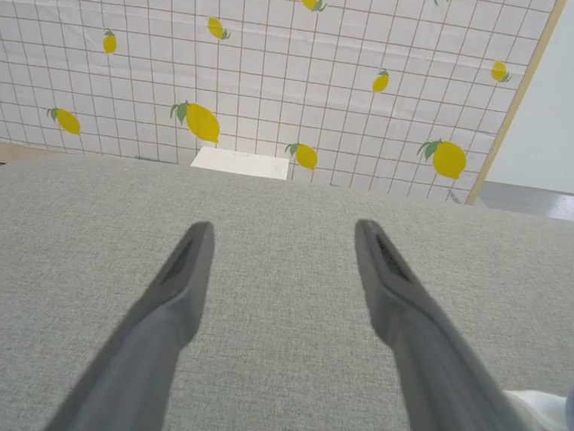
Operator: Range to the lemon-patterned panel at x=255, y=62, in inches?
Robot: approximately 30.9 inches
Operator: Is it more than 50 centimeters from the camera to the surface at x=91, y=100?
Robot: yes
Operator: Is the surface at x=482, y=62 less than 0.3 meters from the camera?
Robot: no
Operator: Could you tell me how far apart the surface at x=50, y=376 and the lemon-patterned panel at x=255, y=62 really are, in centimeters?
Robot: approximately 73.2 centimeters
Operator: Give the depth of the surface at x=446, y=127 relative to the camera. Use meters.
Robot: approximately 0.846 meters
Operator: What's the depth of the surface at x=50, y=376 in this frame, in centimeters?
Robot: approximately 18.6 centimeters
